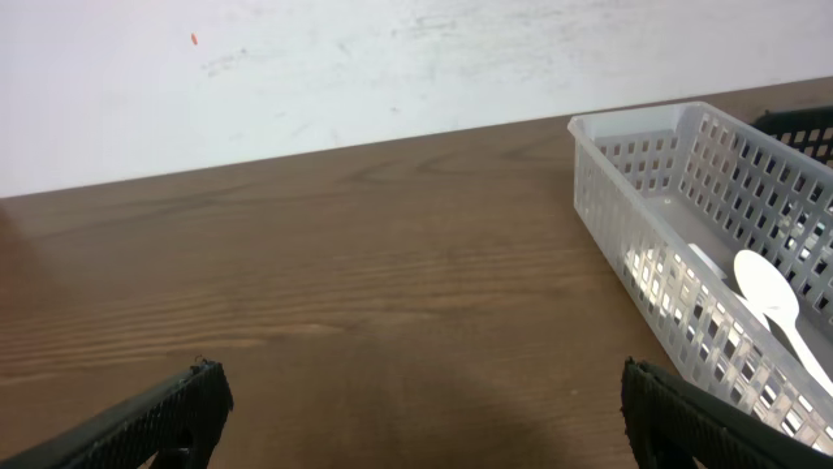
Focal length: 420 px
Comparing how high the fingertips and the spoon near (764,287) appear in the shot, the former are lower.
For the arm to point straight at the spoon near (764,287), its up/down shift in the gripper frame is 9 cm down.
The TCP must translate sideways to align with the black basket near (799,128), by 32 cm to the right.
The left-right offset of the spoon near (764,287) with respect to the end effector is 24 cm to the right.
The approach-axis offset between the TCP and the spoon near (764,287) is 18 cm.
